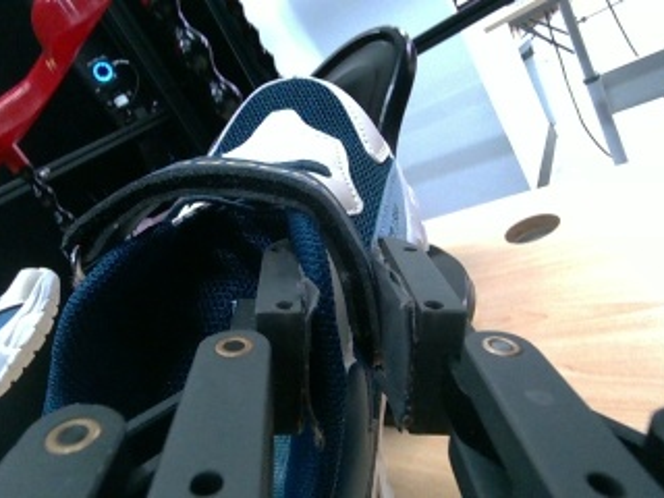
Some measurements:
1. Is the spot at (x=389, y=316) nearer the camera than the spot at (x=34, y=54), or is it the reverse?
the spot at (x=389, y=316)
2. Distance from camera: which is greater, the spot at (x=540, y=243) or the spot at (x=200, y=148)?
the spot at (x=200, y=148)
3. Less than 40 mm from the camera: is that where the spot at (x=333, y=445) is? (Y/N)
N
4. Guess how far the spot at (x=84, y=21) is from the lens. A rough figure will do.
about 218 mm
5. From this vantage point, how far off is the spot at (x=461, y=90)? A rough figure will do.
about 1630 mm
6. what is distance between the spot at (x=333, y=445) and the spot at (x=540, y=243)
A rough figure will do.
about 364 mm
7. Please compute the straight-line distance between the spot at (x=461, y=90) and the spot at (x=200, y=148). A rough figure will do.
about 945 mm
8. I'm wondering how far the spot at (x=84, y=21) is from the spot at (x=389, y=316). A rough figure will do.
about 228 mm
